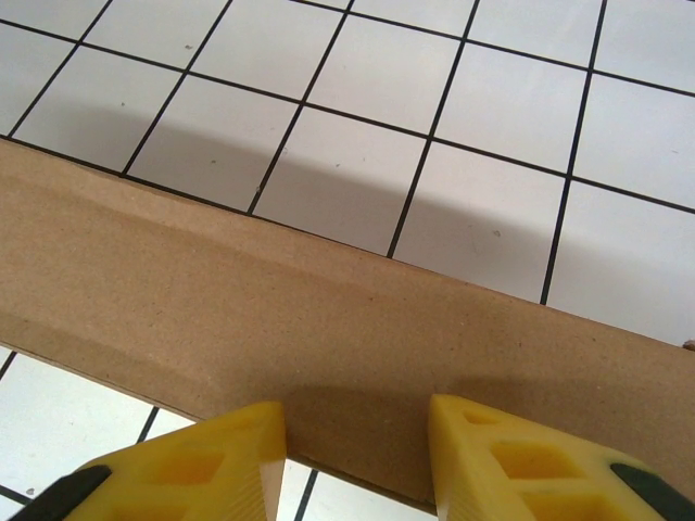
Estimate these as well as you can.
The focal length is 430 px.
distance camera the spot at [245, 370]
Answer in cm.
10.0
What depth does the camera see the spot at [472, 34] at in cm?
34.2
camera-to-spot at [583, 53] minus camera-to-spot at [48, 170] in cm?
21.2
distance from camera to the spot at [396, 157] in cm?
30.4
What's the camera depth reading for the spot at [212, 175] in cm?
30.3
